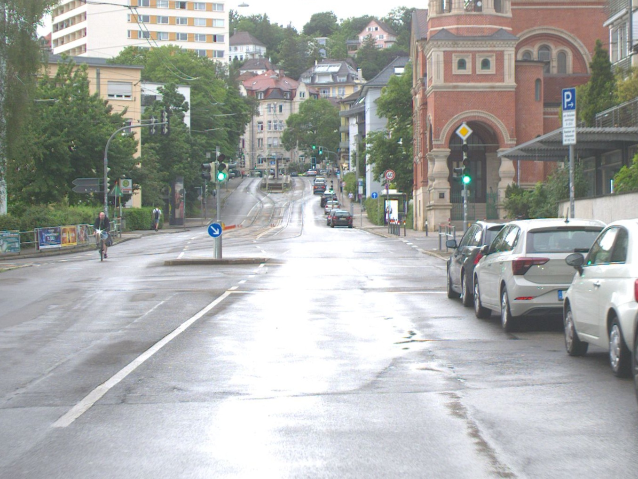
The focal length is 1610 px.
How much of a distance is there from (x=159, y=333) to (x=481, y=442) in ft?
34.9

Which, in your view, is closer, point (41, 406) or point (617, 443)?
point (617, 443)

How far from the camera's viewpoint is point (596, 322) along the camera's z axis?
655 inches

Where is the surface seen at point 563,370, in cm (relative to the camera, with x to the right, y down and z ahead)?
(257, 137, 1692)

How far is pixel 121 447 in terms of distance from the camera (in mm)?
11495

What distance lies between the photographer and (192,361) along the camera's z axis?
17.9 metres

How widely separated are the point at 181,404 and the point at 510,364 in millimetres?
4789

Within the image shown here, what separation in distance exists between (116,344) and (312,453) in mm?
9123

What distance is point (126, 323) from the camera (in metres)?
24.0

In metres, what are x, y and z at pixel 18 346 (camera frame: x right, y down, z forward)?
(-3.75, 1.33, 20.06)

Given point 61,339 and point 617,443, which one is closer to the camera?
point 617,443

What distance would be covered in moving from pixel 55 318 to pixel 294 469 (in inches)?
611

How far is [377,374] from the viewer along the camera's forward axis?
16896 mm

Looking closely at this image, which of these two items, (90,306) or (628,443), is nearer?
(628,443)

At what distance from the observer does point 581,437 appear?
11952 millimetres

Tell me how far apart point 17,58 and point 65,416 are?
58385 millimetres

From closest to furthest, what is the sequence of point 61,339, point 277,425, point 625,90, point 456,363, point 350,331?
point 277,425 < point 456,363 < point 61,339 < point 350,331 < point 625,90

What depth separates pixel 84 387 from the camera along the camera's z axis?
15.2 metres

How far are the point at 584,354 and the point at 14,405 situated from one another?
6531 mm

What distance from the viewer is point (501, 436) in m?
12.1

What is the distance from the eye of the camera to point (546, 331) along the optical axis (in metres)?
20.2

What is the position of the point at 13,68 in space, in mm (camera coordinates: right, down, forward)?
(-13240, -7352, 69728)

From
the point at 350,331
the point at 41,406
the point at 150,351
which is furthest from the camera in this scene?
the point at 350,331
